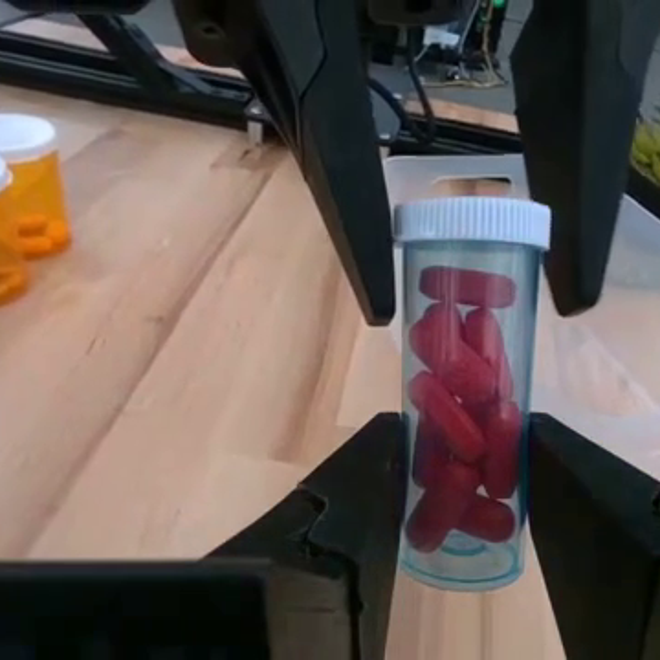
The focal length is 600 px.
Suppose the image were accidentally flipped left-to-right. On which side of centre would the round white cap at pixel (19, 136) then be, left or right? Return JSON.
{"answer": "right"}
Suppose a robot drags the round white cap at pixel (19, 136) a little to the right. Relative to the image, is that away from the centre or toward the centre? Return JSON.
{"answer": "toward the centre"}
